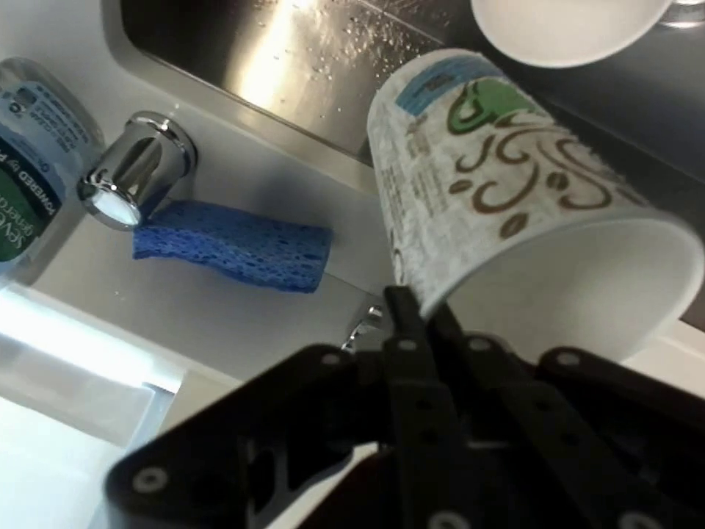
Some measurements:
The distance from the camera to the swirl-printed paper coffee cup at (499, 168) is 5.7 in.
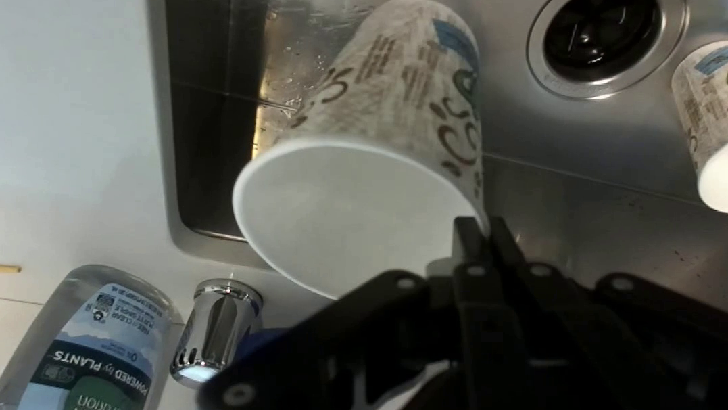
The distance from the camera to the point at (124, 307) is 13.1 in.
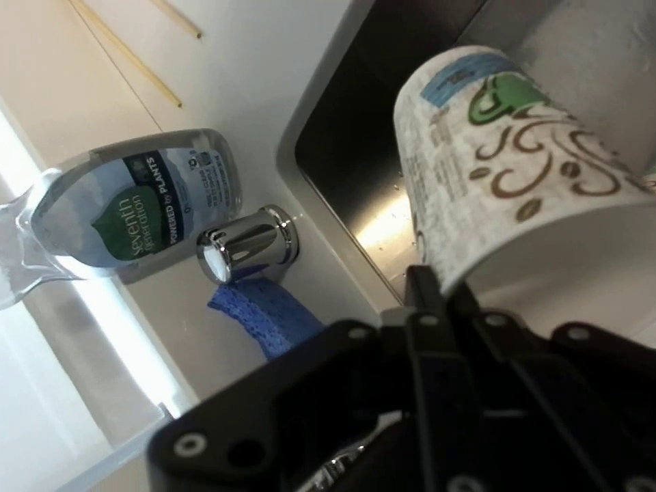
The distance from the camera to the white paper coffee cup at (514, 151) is 5.8 in.
